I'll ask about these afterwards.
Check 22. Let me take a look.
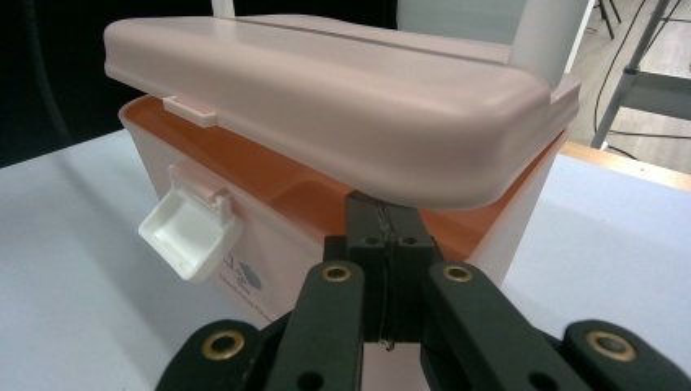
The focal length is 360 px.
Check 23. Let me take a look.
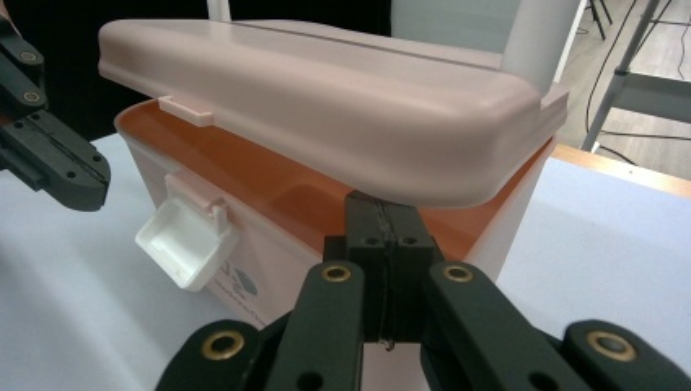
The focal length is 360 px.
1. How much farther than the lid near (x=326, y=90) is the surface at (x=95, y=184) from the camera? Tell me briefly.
6.3 cm more distance.
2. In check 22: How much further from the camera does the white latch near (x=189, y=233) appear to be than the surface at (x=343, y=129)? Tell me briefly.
7.5 cm farther.
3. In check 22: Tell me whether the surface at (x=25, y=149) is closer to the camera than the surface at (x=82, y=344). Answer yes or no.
no
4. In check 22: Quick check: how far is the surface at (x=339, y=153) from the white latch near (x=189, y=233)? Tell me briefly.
Roughly 10.2 cm.
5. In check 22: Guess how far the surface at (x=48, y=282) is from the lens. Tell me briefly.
It's roughly 26.9 cm from the lens.
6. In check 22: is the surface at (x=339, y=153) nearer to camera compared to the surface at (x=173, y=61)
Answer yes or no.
yes
